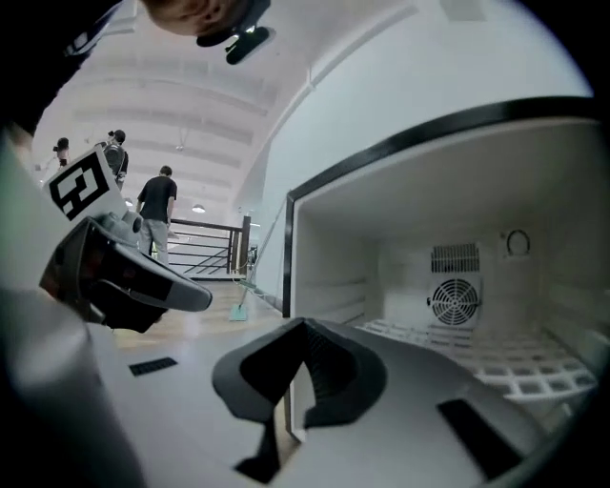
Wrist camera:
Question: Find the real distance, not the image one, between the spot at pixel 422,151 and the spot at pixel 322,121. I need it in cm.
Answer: 111.0

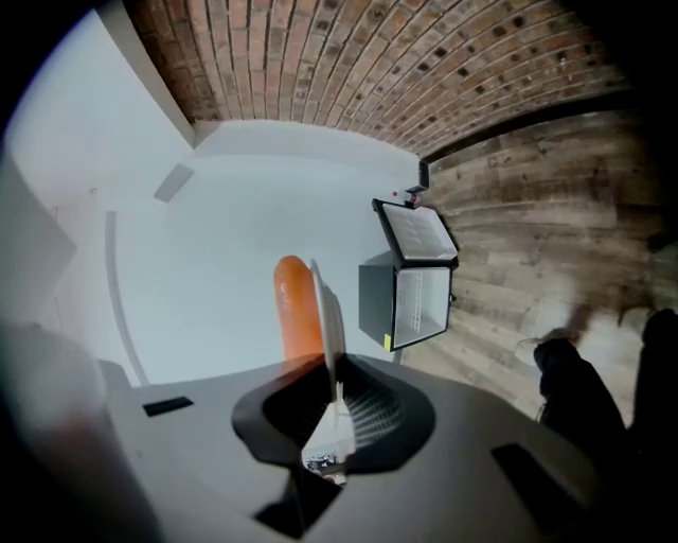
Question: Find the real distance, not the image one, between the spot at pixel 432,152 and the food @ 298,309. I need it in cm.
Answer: 119.9

